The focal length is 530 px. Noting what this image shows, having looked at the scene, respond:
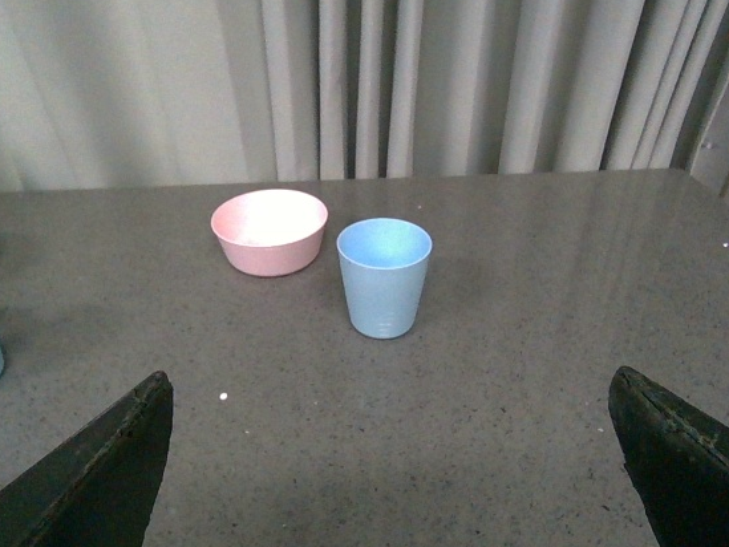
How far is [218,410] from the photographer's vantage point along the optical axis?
0.385 meters

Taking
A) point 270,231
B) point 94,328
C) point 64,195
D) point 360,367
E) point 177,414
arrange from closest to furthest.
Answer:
point 177,414 < point 360,367 < point 94,328 < point 270,231 < point 64,195

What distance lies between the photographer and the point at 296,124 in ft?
2.174

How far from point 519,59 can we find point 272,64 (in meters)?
0.304

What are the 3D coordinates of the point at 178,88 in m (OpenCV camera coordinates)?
(-0.230, -0.229, 0.638)

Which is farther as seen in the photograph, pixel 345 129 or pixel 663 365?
pixel 345 129

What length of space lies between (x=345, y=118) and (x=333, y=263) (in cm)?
22.9

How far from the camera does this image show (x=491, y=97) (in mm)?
696

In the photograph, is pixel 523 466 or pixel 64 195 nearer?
pixel 523 466

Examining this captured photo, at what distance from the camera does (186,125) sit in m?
0.668

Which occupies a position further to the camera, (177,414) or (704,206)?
(704,206)

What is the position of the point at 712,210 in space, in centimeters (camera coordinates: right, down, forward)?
(42.0, -7.7, 64.8)

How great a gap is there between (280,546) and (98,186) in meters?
0.583

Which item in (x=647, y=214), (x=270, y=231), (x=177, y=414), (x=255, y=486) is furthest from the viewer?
(x=647, y=214)

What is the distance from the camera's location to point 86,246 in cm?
57.8

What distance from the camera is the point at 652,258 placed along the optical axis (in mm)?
558

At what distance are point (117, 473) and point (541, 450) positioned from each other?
335mm

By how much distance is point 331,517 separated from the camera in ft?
1.046

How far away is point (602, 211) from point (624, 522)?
41.7 centimetres

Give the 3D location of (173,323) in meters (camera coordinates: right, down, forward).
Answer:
(-0.172, 0.045, 0.468)

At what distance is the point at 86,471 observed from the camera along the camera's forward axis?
0.231 ft

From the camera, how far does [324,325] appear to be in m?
0.465

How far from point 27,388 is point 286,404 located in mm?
205
